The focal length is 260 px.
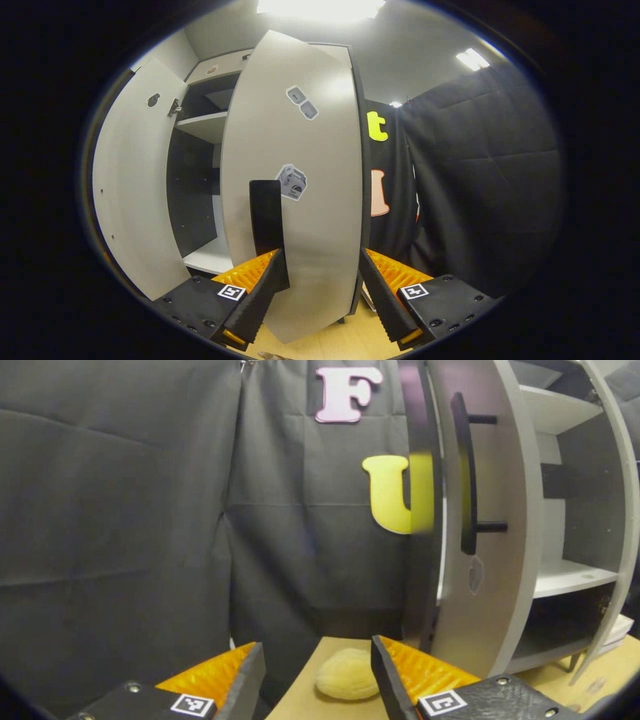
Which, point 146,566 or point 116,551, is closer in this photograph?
point 116,551

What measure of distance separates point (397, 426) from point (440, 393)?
608mm

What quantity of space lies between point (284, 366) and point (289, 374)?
74 mm

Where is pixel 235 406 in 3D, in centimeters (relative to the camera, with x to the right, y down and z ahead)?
(-37.0, -65.3, 93.3)

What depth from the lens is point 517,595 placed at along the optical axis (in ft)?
0.48

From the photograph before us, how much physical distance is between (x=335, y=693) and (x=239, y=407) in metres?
1.25

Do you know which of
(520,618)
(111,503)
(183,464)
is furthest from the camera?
(183,464)

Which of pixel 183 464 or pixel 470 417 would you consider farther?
pixel 183 464

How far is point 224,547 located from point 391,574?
62.3 centimetres

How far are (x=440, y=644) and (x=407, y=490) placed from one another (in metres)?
0.62

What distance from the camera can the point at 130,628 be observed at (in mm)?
515

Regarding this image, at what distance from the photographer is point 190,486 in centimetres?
74.1

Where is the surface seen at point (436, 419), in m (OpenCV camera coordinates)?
(0.199, -0.225, 0.355)

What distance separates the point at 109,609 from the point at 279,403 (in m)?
1.05

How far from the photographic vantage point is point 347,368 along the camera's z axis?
0.91 metres

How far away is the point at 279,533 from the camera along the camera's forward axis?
92.0 cm

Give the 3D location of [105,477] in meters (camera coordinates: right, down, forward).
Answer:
(-0.525, -0.156, 0.447)

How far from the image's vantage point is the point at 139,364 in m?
0.44

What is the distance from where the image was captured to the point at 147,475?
573mm

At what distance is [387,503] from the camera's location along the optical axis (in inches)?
33.32

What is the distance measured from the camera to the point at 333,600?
946 millimetres

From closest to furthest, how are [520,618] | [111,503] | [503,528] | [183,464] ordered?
[520,618] < [503,528] < [111,503] < [183,464]

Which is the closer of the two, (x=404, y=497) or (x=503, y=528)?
(x=503, y=528)
